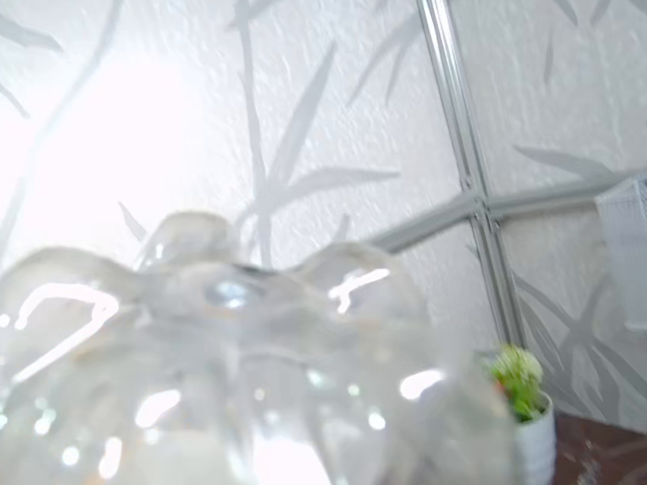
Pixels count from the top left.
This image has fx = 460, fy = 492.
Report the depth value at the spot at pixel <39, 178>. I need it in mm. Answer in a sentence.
The spot at pixel <39, 178> appears at a camera distance of 589 mm.
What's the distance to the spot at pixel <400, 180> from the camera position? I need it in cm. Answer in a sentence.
The spot at pixel <400, 180> is at a depth of 94 cm.
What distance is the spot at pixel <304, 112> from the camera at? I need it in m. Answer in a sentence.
From the lens, the spot at pixel <304, 112> is about 0.83 m away.
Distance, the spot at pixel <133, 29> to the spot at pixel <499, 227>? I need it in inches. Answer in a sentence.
The distance from the spot at pixel <133, 29> to the spot at pixel <499, 227> is 29 in.
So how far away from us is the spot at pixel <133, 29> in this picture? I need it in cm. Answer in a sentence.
Seen from the camera, the spot at pixel <133, 29> lies at a depth of 68 cm.
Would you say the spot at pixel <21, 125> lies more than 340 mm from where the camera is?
Yep.
